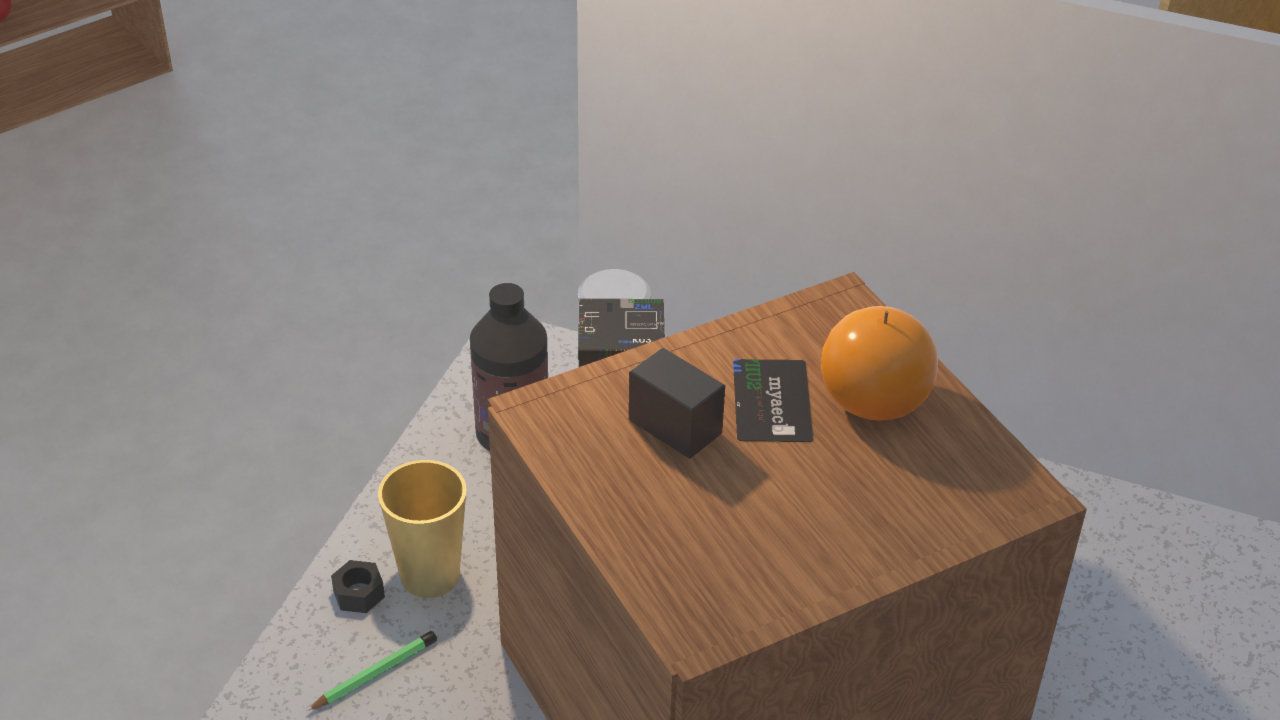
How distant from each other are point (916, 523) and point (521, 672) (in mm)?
388

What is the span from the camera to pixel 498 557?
140.0cm

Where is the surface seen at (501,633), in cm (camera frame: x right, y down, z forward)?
(-11.2, 22.2, 146.5)

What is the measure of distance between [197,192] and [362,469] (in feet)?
2.413

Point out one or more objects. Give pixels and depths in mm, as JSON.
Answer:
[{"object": "pencil", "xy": [375, 670], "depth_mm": 1444}, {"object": "card", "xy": [772, 400], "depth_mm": 1308}]

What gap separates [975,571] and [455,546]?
1.522 feet

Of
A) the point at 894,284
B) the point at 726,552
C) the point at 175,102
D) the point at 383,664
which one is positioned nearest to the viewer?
the point at 726,552

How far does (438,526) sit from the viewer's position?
4.739 feet

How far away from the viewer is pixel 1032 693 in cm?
136.6

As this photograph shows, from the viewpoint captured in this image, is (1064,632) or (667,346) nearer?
(667,346)

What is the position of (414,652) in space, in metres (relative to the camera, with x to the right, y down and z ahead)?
(-0.183, 0.237, 1.463)

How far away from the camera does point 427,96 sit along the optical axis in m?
3.260

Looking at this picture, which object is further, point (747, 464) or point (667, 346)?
point (667, 346)

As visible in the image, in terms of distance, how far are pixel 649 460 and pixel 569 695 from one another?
0.206 meters

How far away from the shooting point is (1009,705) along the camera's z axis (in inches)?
53.50

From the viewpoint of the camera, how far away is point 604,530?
1.212 meters

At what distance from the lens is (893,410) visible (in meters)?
1.261

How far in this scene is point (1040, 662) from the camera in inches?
52.78
